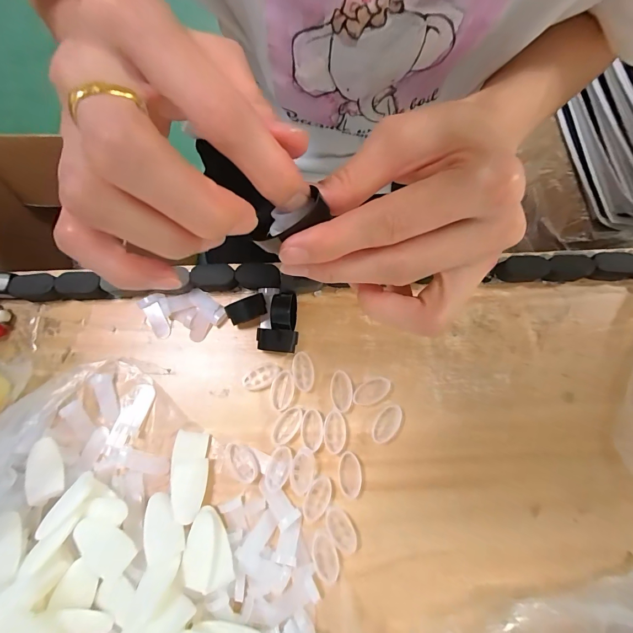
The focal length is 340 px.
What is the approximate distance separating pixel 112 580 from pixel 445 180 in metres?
0.312

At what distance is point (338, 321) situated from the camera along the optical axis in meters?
0.299

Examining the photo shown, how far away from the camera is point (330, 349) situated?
294 millimetres

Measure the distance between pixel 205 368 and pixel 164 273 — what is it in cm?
17.3

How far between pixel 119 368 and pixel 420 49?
31.7 cm

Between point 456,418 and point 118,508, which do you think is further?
point 456,418

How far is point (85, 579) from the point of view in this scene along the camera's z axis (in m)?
0.230

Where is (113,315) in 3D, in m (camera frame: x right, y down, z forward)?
(-0.178, -0.001, 0.298)

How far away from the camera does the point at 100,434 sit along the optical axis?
27.5cm

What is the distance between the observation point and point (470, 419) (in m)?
0.277

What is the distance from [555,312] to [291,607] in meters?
0.312

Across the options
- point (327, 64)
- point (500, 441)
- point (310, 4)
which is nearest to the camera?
point (310, 4)

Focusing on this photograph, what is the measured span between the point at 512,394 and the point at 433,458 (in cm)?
8.5

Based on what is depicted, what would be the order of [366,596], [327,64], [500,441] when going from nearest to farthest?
[327,64], [366,596], [500,441]

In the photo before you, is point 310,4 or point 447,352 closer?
point 310,4

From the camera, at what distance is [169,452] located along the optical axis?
27.2 centimetres

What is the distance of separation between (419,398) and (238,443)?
0.151 metres

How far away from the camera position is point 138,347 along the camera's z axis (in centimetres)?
29.3

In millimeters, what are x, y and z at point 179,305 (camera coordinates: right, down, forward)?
(-120, -10, 298)

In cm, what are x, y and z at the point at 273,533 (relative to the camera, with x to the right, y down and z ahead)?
(-3.2, 16.1, 25.4)

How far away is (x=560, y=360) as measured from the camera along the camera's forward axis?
0.939 feet

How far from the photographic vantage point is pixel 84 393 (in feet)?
0.915
